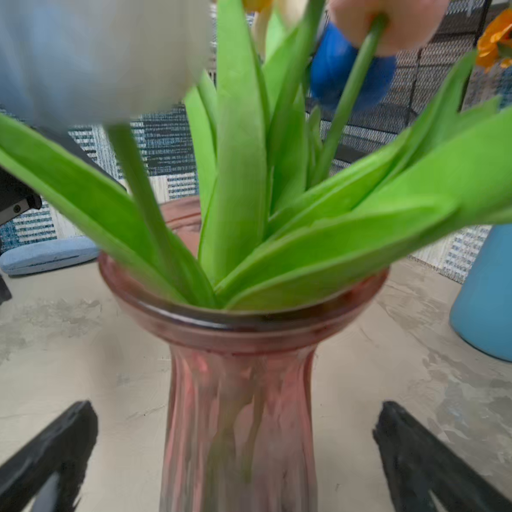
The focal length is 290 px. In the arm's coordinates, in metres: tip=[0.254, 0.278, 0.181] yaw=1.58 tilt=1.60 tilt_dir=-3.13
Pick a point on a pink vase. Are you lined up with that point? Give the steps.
Pink vase: pixel (238, 461)
Spot straight below the gripper: (232, 421)
Gap right in the image ≈ 0.003 m
Gap up in the image ≈ 0.009 m (measured parallel to the ground, though from here the point appears below the landing spot)
Image right, in the arm's axes = (cos(yaw), sin(yaw)) = (cos(1.58), sin(1.58)) = (-0.009, 1.000)
Image up, in the arm's axes = (-sin(yaw), cos(yaw)) = (-1.000, -0.009)
Move = gap right × image right + gap up × image up = 0.003 × (-0.009, 1.000) + 0.009 × (-1.000, -0.009) = (-0.009, 0.003) m
New position = tip + move = (0.254, 0.278) + (-0.009, 0.003) = (0.245, 0.281) m
Length of the move = √((-0.009)² + 0.003²) = 0.009 m
Lined up (within 0.02 m)? 0.009 < 0.02, so yes
